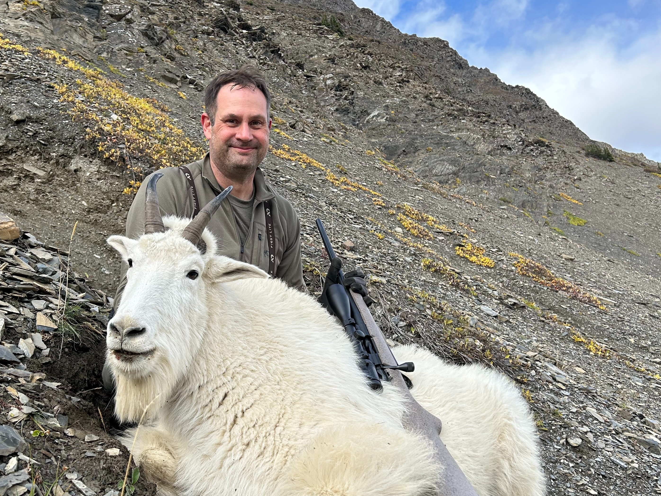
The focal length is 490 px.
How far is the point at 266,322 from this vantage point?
4.30 meters

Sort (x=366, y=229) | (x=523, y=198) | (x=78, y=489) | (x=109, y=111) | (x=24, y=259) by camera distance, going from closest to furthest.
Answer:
(x=78, y=489) < (x=24, y=259) < (x=109, y=111) < (x=366, y=229) < (x=523, y=198)

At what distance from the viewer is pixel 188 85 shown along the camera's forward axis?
26.9m

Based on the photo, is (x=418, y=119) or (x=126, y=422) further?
(x=418, y=119)

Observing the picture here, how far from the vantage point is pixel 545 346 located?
10420 mm

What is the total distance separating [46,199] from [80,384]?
4159 mm

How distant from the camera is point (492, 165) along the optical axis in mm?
38070

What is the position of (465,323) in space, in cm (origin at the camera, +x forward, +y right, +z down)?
(909, 242, 139)

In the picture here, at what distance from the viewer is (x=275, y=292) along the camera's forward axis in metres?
4.71

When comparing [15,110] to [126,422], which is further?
[15,110]

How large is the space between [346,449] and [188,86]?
26.8 metres

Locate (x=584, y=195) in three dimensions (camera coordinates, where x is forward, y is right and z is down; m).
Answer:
(41.00, 19.64, -3.95)

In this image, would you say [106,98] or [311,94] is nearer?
[106,98]

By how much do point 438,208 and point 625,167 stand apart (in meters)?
34.4

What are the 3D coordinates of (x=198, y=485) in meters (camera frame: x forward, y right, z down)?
(3.56, -1.02, 1.84)

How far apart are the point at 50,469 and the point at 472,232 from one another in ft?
68.9

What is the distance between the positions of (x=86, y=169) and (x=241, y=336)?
553 cm

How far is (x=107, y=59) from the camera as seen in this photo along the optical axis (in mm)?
24120

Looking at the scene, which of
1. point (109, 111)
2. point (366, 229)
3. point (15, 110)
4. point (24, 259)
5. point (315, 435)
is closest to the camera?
point (315, 435)

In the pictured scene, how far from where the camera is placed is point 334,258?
5.98 meters

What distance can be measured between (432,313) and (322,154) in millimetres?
19442

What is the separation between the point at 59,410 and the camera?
138 inches

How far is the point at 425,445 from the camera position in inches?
152
